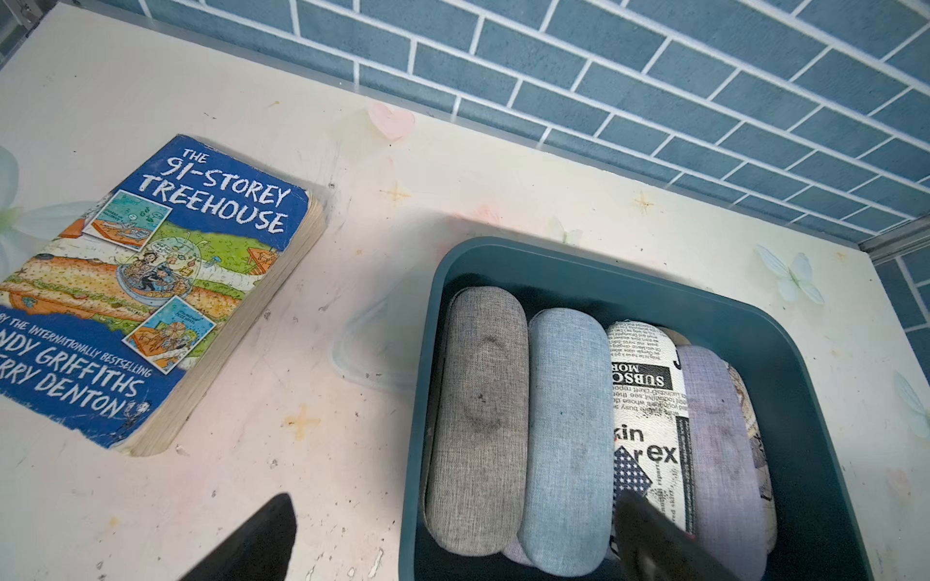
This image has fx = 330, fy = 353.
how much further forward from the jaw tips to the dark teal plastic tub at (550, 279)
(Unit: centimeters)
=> Approx. 20.2cm.
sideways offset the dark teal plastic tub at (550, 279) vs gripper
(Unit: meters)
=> It comes to 0.083m to the right.
